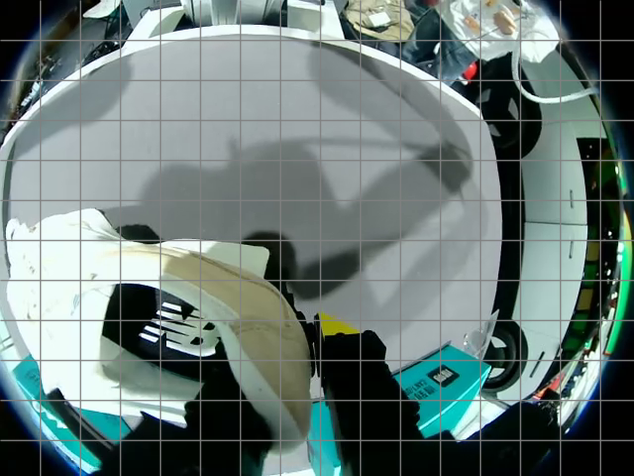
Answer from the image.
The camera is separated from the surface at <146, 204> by nineteen centimetres.
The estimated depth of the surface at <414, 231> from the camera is thirty-one centimetres.
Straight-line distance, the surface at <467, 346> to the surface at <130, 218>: eighty centimetres.
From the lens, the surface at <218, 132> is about twenty-two centimetres away.
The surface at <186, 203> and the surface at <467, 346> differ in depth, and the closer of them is the surface at <186, 203>.
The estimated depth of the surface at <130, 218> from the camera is nineteen centimetres.
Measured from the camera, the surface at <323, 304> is twenty-seven centimetres away.
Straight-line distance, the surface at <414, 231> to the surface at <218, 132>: thirty-two centimetres.
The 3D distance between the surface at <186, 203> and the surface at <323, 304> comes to twenty-one centimetres.
